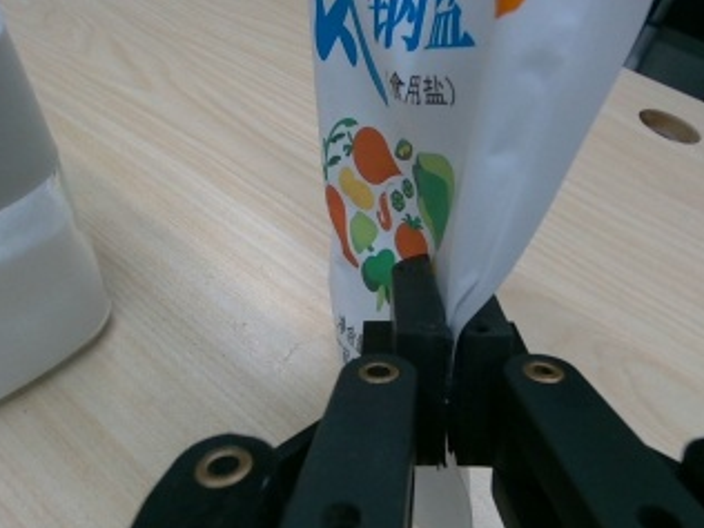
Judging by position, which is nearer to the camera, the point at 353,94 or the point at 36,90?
the point at 353,94

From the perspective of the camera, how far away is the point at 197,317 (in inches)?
7.38

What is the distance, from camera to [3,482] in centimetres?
14.3

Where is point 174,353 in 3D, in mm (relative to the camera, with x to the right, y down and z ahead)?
(-62, 32, 176)

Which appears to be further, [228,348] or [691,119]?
[691,119]

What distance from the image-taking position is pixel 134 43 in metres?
0.324

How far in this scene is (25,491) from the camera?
0.142m

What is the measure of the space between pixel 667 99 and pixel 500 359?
0.435 meters

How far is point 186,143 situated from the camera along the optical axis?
259mm

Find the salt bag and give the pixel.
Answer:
[444,141]

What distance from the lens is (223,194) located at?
237 mm

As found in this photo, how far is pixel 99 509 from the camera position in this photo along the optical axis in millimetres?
141

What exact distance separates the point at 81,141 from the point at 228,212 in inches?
3.46

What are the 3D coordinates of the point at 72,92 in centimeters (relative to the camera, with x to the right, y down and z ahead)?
(-15.2, -9.4, 27.7)

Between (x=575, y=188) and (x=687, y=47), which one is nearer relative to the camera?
(x=575, y=188)

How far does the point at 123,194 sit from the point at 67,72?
11.7 centimetres

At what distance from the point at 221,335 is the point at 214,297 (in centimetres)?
1.8

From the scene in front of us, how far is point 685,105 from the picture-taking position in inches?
15.46
